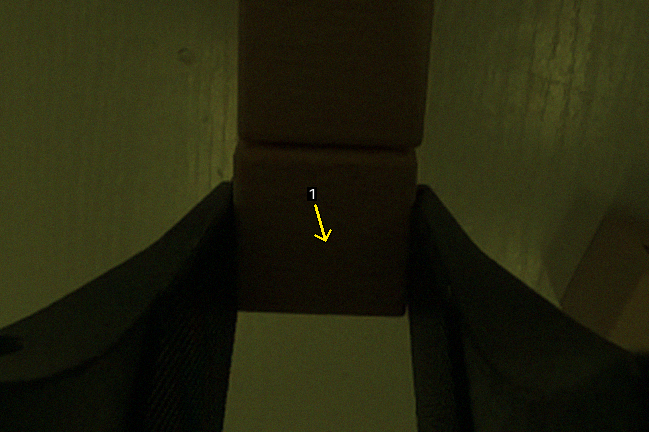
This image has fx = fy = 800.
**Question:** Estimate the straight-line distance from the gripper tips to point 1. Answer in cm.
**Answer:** 1.8 cm

